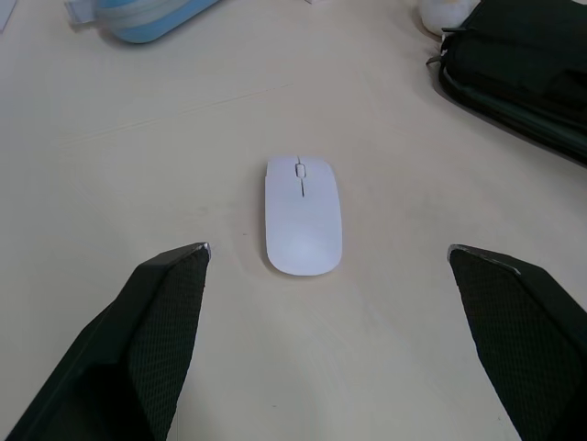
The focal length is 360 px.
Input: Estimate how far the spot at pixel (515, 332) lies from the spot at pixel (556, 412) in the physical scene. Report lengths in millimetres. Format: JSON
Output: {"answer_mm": 15}
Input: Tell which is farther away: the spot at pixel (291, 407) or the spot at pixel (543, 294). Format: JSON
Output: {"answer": "spot at pixel (291, 407)"}
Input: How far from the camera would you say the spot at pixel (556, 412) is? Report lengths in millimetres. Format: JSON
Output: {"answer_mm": 62}
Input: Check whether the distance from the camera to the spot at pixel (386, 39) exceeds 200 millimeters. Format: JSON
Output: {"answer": true}
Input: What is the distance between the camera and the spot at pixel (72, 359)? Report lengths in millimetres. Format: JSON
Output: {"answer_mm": 58}
